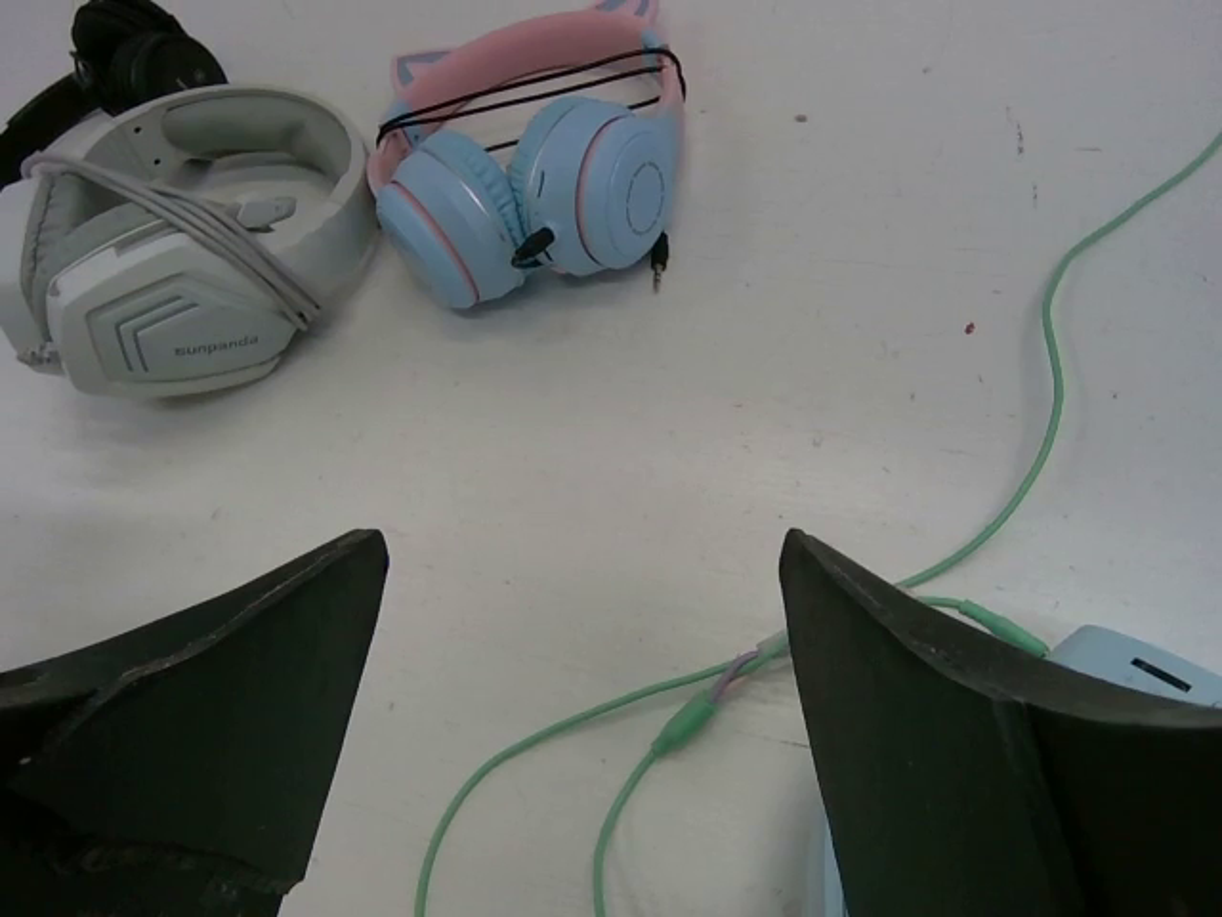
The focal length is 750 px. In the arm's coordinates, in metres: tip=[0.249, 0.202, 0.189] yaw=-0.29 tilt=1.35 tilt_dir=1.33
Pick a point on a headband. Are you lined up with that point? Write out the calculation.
Headband: at (455, 77)
Spot straight below the gripper: (685, 696)
Error right in the image ≈ -0.121 m
Error up in the image ≈ 0.358 m
Image right, in the arm's axes = (cos(yaw), sin(yaw)) = (cos(-0.29), sin(-0.29)) = (0.958, -0.286)
Image up, in the arm's axes = (-sin(yaw), cos(yaw)) = (0.286, 0.958)
Move = error right × image right + error up × image up = -0.121 × (0.958, -0.286) + 0.358 × (0.286, 0.958) = (-0.014, 0.378) m
Goal = tip + move = (0.249, 0.202) + (-0.014, 0.378) = (0.235, 0.580) m
Length of the move = √((-0.014)² + 0.378²) = 0.378 m
Lined up (within 0.02 m)? 0.378 ≥ 0.02, so no
